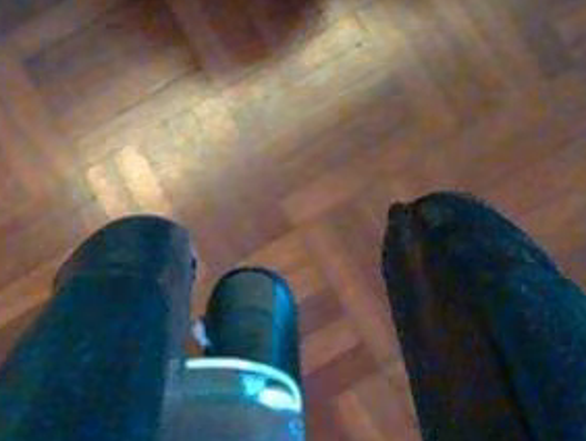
(1) Say how far the spot at [564, 288] is from the spot at [549, 221].
A: 62.0 cm
B: 131.3 cm
Solution: A
(2) At what distance from the camera does the spot at [202, 140] appear?
A: 97.1 cm
B: 67.5 cm
C: 46.9 cm
Solution: B
(3) am i right that the spot at [543, 321] is further from camera than the spot at [549, 221]
A: Yes
B: No
Solution: B
(4) Distance between the spot at [202, 140] and the spot at [404, 82] please
A: 34.4 cm
B: 16.7 cm
C: 8.1 cm
Solution: B
(5) Is the spot at [564, 288] nearer to the camera than the spot at [337, 67], or the other way round?
A: the spot at [564, 288]
B: the spot at [337, 67]
Solution: A
